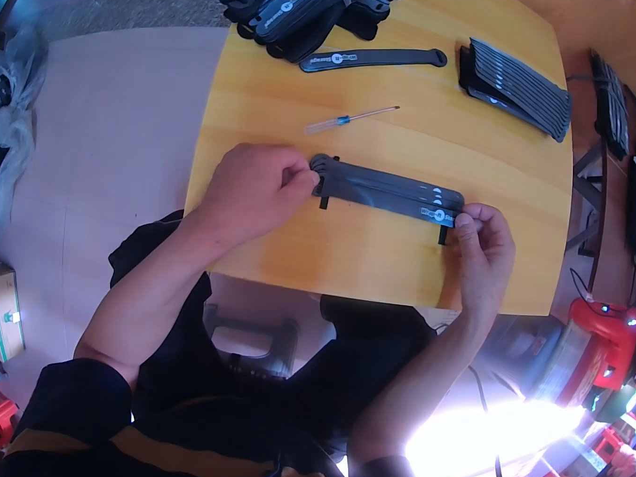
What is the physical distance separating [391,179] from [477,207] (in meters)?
0.112

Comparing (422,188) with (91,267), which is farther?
(91,267)

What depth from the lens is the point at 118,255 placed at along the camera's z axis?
1.042 feet

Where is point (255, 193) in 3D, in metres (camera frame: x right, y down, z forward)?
(-0.051, -0.038, 0.236)

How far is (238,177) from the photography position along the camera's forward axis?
234 millimetres

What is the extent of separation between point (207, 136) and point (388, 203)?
0.730 feet

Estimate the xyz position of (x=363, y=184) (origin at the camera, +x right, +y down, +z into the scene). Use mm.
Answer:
(52, -61, 325)

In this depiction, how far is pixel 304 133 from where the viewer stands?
30.8 centimetres

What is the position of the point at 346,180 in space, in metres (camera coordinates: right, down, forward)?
(0.032, -0.065, 0.323)

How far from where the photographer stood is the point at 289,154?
0.270 m

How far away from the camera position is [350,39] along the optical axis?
12.00 inches

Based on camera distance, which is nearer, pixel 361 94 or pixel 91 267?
pixel 361 94

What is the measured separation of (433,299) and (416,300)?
0.024m

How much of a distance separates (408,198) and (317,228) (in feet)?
0.377

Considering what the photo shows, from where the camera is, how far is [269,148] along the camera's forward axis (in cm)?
24.6

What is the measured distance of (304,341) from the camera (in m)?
0.805

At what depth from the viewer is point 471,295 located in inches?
11.03

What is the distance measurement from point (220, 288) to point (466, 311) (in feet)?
2.279

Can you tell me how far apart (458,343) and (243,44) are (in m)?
0.435

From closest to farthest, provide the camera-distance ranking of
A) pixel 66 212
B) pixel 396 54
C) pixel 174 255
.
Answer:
pixel 174 255, pixel 396 54, pixel 66 212

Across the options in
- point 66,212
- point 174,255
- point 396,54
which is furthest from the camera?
point 66,212

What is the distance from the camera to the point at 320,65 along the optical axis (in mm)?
299

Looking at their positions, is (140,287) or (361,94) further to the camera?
(361,94)
